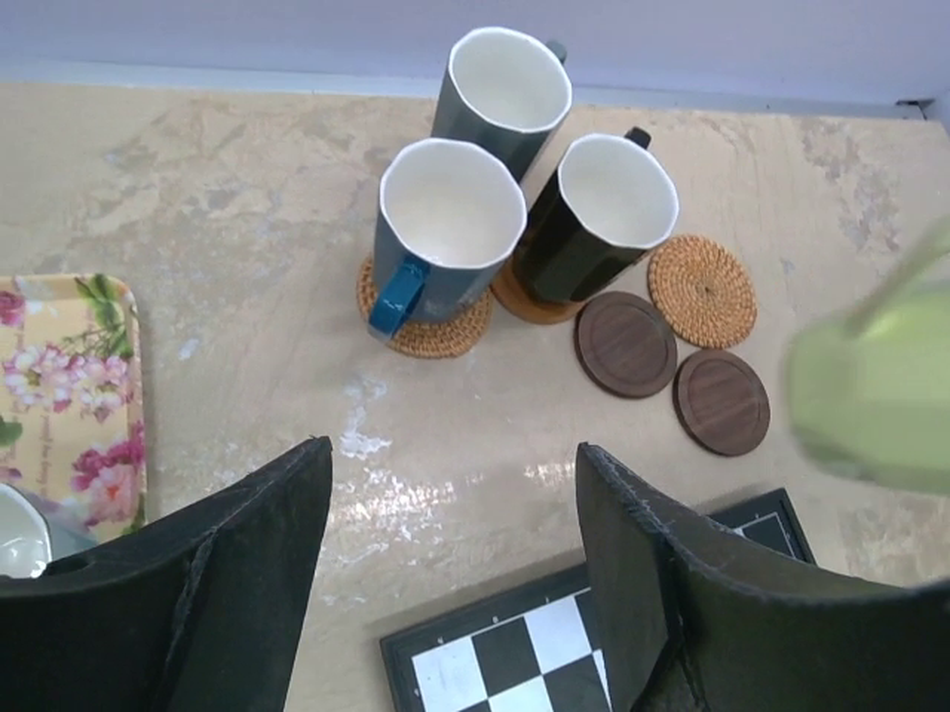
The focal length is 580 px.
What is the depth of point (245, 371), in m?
0.372
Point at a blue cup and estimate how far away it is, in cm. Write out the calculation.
Location: (453, 211)
Edge pixels: (441, 320), (459, 142)
Size in the image = sqrt((459 - 441)^2 + (320 - 142)^2) = 179 px
Actual size ≈ 10.8 cm
Depth = focal length * actual size / size in the image = 580 * 10.8 / 179 = 35.0 cm
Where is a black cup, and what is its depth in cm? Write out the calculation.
Location: (604, 208)
Edge pixels: (513, 273), (656, 162)
Size in the image = sqrt((656 - 513)^2 + (273 - 162)^2) = 181 px
Actual size ≈ 12.2 cm
Depth = focal length * actual size / size in the image = 580 * 12.2 / 181 = 39.1 cm
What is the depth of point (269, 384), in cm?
37.4
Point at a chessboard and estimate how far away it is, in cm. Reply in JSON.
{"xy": [520, 651], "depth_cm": 34.6}
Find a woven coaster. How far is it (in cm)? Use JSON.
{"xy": [701, 288], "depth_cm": 50.0}
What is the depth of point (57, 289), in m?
0.346
